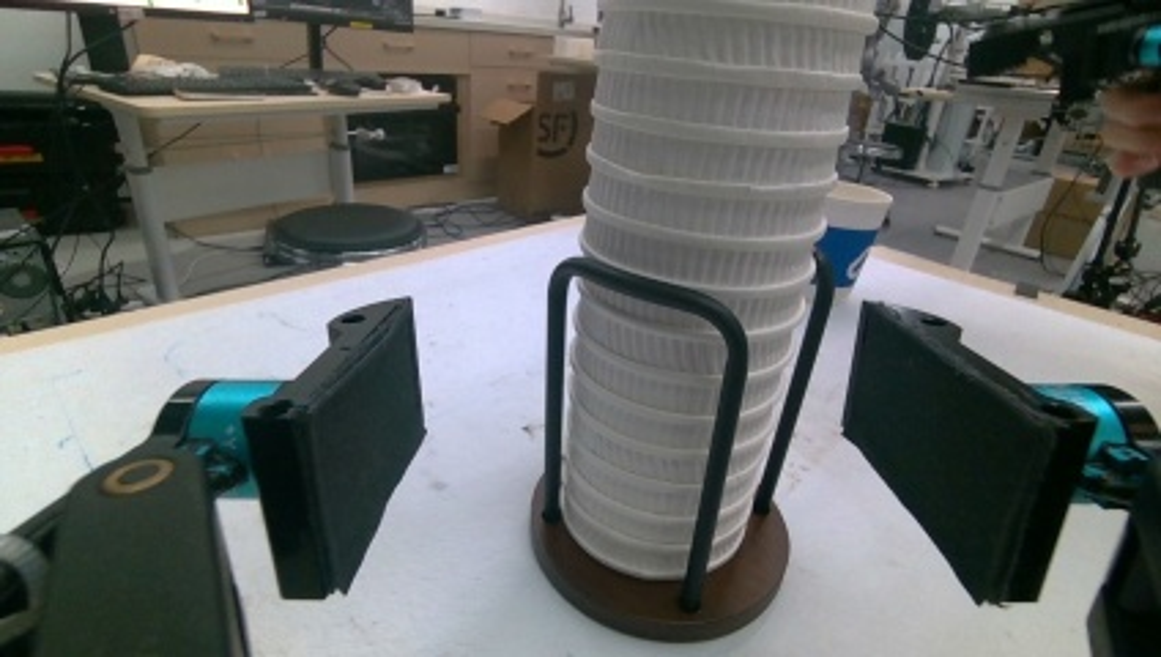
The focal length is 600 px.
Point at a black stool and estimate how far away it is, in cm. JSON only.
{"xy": [340, 234], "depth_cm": 120.2}
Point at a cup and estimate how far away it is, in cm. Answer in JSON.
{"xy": [855, 206], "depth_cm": 45.5}
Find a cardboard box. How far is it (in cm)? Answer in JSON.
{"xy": [546, 127], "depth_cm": 262.3}
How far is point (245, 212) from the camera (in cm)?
209.2
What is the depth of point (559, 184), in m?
2.766
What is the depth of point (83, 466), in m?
0.259
